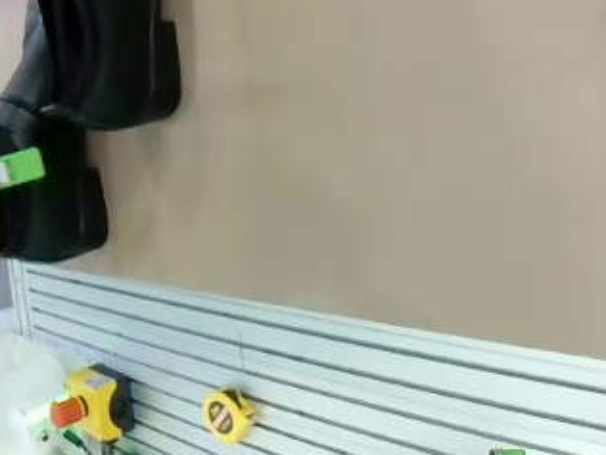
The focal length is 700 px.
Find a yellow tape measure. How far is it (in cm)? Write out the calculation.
Pixel: (225, 411)
Edge pixels: (209, 396), (246, 433)
Size in pixels = √((246 - 209)² + (433 - 396)²) = 52 px
Actual size ≈ 5.9 cm
Depth = focal length × actual size / size in pixels = 700 × 5.9 / 52 = 79.4 cm
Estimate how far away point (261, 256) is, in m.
0.500
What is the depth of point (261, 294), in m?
0.509
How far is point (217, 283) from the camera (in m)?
0.537
